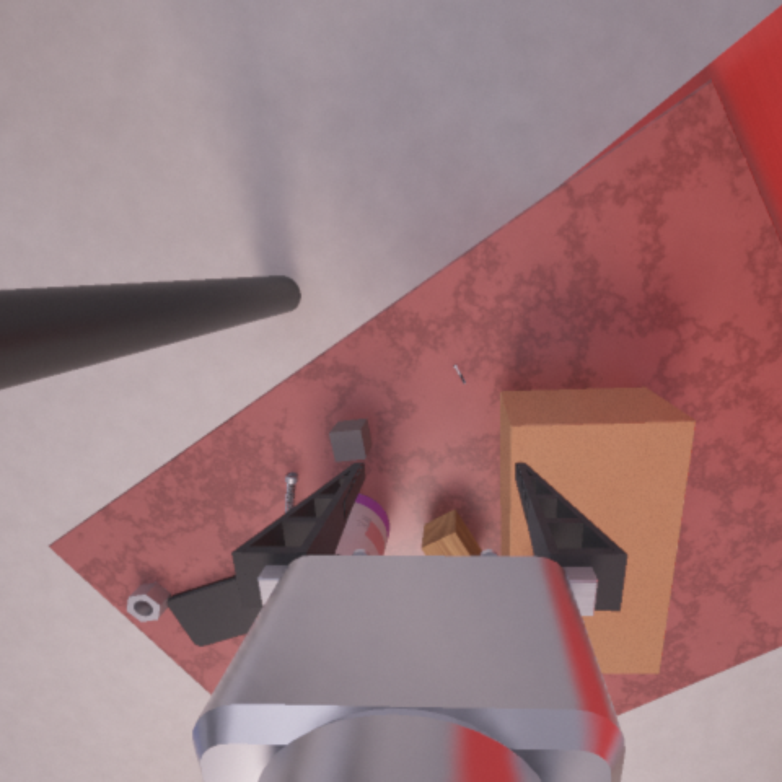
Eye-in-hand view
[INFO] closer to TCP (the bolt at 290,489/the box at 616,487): the box
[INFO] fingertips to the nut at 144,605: left: 321mm, down: 253mm and forward: 175mm
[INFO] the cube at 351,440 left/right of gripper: left
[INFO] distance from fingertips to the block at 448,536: 203mm
